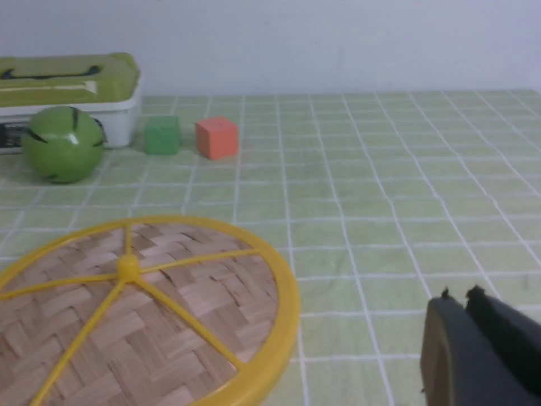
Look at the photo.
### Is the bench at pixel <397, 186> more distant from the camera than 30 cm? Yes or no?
Yes

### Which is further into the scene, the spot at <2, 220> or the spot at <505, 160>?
The spot at <505, 160>

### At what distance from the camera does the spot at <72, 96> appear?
55.0 cm

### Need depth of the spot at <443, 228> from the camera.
44.5 cm

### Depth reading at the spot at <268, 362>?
29.5 cm

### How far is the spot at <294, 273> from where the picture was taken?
39.3 cm

